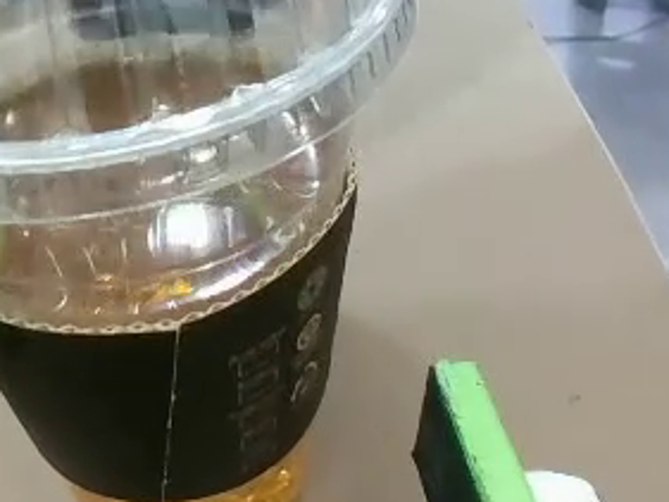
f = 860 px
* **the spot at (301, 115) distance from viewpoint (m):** 0.096
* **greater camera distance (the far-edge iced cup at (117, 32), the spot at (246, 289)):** spot at (246, 289)
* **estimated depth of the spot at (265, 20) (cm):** 9.2
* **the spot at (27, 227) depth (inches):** 3.8
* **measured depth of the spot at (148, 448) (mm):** 142
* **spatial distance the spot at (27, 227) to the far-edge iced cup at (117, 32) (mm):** 26
